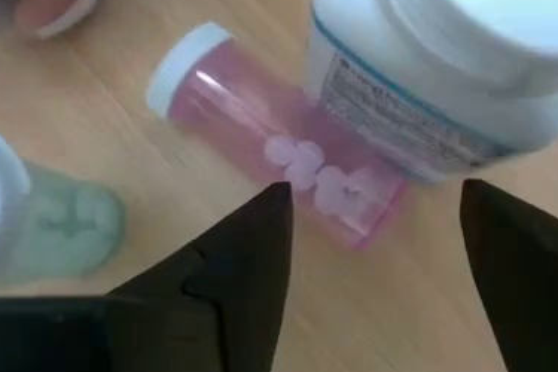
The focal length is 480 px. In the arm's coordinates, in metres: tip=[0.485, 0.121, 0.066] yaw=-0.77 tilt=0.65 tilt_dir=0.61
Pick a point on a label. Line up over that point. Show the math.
Label: pixel (438, 149)
Going straight down, the gripper lands at: (369, 207)
Gap right in the image ≈ 0.006 m
Gap up in the image ≈ 0.006 m
Image right, in the arm's axes = (cos(yaw), sin(yaw)) = (cos(-0.77), sin(-0.77)) = (0.718, -0.696)
Image up, in the arm's axes = (-sin(yaw), cos(yaw)) = (0.696, 0.718)
Move = gap right × image right + gap up × image up = 0.006 × (0.718, -0.696) + 0.006 × (0.696, 0.718) = (0.008, 0.000) m
Goal = tip + move = (0.485, 0.121) + (0.008, 0.000) = (0.493, 0.121) m
Length of the move = √(0.008² + 0.000²) = 0.008 m
Lined up to begin with (within 0.02 m)? 0.008 < 0.02, so yes
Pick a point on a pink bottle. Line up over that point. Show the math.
Pink bottle: pixel (216, 93)
Going straight down, the gripper lands at: (369, 207)
Gap right in the image ≈ -0.038 m
Gap up in the image ≈ 0.025 m
Image right, in the arm's axes = (cos(yaw), sin(yaw)) = (cos(-0.77), sin(-0.77)) = (0.718, -0.696)
Image up, in the arm's axes = (-sin(yaw), cos(yaw)) = (0.696, 0.718)
Move = gap right × image right + gap up × image up = -0.038 × (0.718, -0.696) + 0.025 × (0.696, 0.718) = (-0.010, 0.044) m
Goal = tip + move = (0.485, 0.121) + (-0.010, 0.044) = (0.475, 0.165) m
Length of the move = √((-0.010)² + 0.044²) = 0.045 m
Lined up to begin with (within 0.02 m)? 0.045 ≥ 0.02, so no
